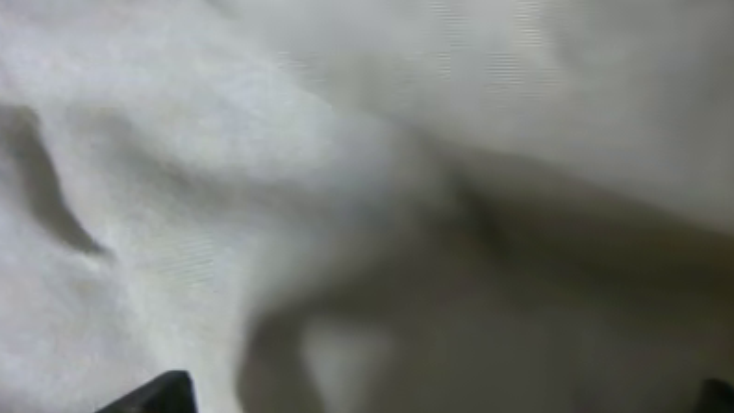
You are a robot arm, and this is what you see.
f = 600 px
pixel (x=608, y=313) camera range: 102 mm.
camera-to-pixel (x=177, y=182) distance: 135 mm.
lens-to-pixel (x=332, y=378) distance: 117 mm.
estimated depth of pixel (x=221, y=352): 126 mm.
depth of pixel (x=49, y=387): 142 mm.
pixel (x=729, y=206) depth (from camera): 94 mm.
